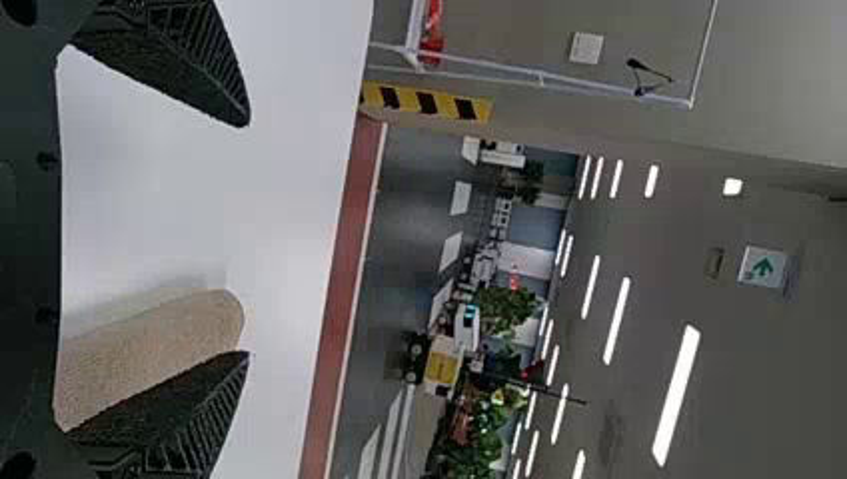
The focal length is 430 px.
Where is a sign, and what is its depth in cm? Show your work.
Pixel: (766, 262)
Endpoints: (760, 286), (767, 251)
Apparent size = √((767 - 760)² + (286 - 251)²) = 36 px
Physical size ≈ 21.8 cm
Depth = focal length × physical size / apparent size = 430 × 21.8 / 36 = 260.4 cm
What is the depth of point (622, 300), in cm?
600.1
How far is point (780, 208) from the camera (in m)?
2.85
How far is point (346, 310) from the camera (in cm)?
317.8
